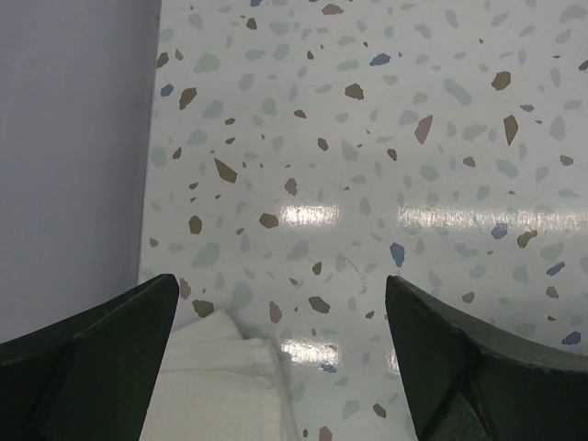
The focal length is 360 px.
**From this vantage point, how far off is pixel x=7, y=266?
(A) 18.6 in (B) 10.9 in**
(B) 10.9 in

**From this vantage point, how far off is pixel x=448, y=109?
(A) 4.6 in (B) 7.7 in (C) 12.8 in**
(C) 12.8 in

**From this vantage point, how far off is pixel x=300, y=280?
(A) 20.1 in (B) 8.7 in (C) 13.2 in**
(C) 13.2 in

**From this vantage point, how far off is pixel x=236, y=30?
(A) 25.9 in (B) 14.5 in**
(B) 14.5 in

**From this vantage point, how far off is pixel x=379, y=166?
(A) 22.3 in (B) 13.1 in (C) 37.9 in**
(B) 13.1 in

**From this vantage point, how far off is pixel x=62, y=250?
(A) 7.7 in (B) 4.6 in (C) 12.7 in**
(C) 12.7 in

